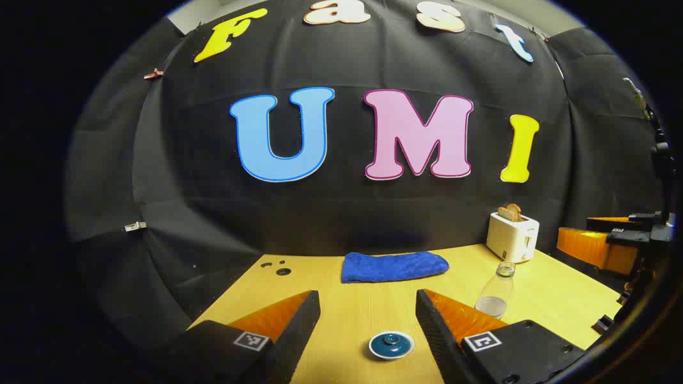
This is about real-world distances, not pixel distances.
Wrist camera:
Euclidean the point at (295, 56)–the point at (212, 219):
70.8 centimeters.
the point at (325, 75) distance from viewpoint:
52.5 centimeters.
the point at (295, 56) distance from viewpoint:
50.9 centimeters.
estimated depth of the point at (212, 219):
67.4 centimeters.
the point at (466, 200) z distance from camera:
62.2 centimeters.
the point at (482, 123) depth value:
54.0 centimeters.
